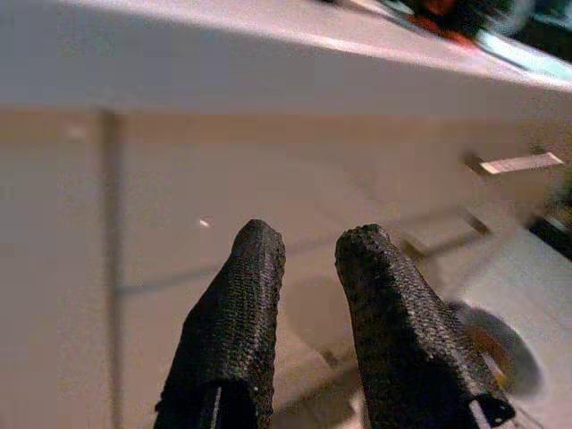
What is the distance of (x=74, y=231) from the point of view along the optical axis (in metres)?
0.177

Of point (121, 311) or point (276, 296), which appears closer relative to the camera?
point (276, 296)

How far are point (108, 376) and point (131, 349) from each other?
35 mm

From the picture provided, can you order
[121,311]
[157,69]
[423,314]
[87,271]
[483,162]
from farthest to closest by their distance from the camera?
[483,162] → [121,311] → [87,271] → [157,69] → [423,314]

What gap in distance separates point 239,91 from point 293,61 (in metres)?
0.030

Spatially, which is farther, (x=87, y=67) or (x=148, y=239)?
(x=148, y=239)

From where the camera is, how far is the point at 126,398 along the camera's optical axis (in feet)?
1.045

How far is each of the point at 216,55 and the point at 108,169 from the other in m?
0.072

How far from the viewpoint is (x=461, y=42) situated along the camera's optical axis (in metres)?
0.433

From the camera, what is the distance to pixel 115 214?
0.184 m

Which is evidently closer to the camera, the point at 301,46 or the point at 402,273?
the point at 402,273

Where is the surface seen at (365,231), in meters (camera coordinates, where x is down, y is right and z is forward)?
(0.005, 0.022, 0.096)

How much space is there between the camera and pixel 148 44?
12.7cm

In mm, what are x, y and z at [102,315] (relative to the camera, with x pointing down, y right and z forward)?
(68, -119, 231)

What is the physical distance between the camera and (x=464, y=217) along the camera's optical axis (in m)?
0.481

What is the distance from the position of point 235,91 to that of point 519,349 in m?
1.028

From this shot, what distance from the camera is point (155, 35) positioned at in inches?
4.97

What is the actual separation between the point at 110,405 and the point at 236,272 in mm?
320

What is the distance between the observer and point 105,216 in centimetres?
18.1

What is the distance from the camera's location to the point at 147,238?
20.7 cm

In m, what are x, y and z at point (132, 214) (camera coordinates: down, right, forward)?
(0.001, -0.081, 0.190)

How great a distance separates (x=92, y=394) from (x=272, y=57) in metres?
0.293

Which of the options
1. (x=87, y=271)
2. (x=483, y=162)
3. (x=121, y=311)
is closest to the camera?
(x=87, y=271)
